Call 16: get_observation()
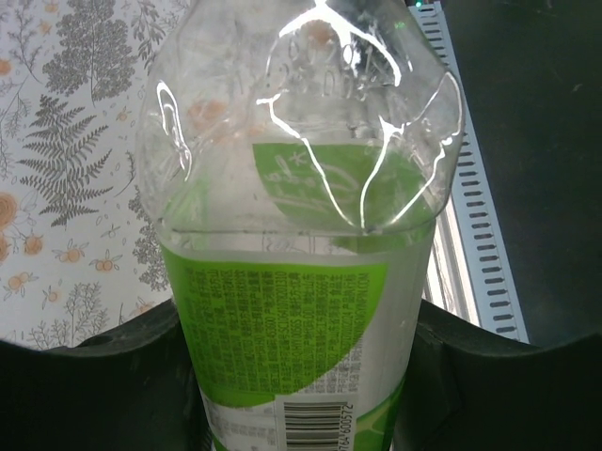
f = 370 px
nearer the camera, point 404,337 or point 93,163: point 404,337
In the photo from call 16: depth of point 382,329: 2.7in
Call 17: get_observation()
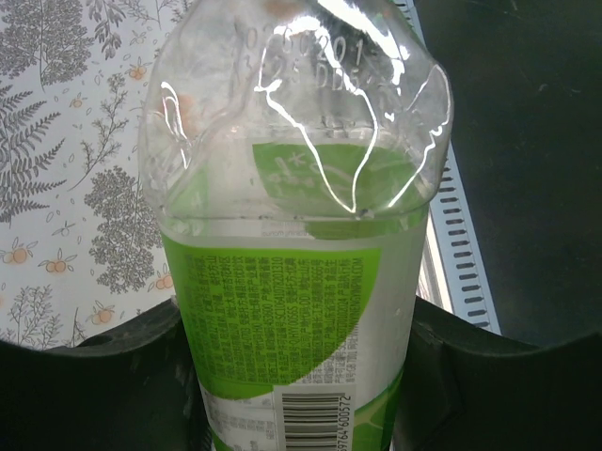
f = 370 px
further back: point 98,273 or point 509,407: point 98,273
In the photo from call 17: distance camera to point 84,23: 15.3in
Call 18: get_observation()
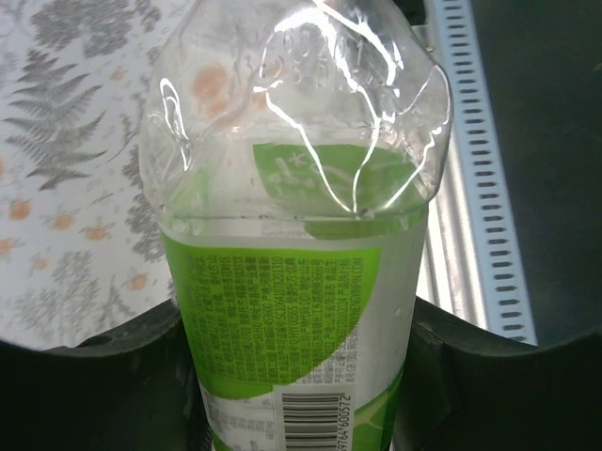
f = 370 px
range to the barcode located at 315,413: 3.0in
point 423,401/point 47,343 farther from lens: point 47,343
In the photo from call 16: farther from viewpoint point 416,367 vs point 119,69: point 119,69
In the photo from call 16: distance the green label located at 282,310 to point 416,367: 1.5in
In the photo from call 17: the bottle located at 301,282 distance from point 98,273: 12.6in
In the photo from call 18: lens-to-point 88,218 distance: 13.5in
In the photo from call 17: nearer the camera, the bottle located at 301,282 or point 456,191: the bottle located at 301,282
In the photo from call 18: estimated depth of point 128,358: 2.4in
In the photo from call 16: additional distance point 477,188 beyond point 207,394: 11.5in
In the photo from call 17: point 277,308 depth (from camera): 2.5in
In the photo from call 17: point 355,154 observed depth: 2.4in
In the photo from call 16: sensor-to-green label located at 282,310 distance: 2.5in
